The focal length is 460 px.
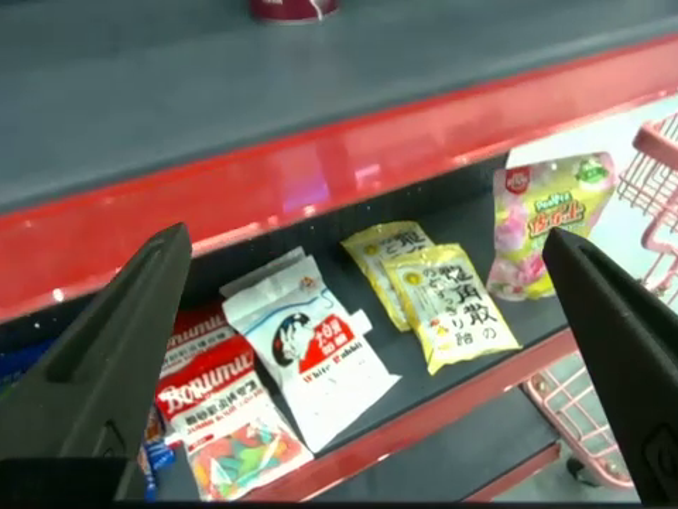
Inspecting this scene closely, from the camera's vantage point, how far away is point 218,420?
508 millimetres

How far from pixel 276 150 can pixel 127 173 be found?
65 mm

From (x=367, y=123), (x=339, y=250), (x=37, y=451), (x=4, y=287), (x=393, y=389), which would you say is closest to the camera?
(x=37, y=451)

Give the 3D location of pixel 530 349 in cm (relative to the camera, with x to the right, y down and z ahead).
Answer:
(25.4, 12.7, 61.3)

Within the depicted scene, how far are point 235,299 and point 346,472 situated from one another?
247 mm

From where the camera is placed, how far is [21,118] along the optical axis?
0.237m

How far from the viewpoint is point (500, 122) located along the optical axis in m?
0.262

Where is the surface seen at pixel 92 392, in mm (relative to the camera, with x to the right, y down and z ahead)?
(-41, 23, 76)

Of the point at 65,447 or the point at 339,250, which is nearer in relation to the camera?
the point at 65,447

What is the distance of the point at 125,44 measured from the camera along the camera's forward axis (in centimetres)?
30.7

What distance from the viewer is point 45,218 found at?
0.185 meters

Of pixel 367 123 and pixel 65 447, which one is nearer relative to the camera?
pixel 65 447

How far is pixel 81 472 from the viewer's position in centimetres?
6.2

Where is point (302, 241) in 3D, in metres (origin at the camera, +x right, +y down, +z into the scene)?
(-0.054, -0.020, 0.689)

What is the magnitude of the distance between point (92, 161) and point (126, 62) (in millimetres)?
114

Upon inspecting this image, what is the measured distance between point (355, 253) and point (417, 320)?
15.0 cm

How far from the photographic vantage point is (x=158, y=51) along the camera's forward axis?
0.295 metres

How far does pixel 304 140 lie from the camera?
219 mm

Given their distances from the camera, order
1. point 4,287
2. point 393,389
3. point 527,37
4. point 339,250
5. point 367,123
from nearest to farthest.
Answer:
1. point 4,287
2. point 367,123
3. point 527,37
4. point 393,389
5. point 339,250

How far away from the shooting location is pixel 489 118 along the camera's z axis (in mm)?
258

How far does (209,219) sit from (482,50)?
189 millimetres

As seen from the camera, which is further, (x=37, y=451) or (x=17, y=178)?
(x=17, y=178)

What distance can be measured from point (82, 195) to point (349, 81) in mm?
145
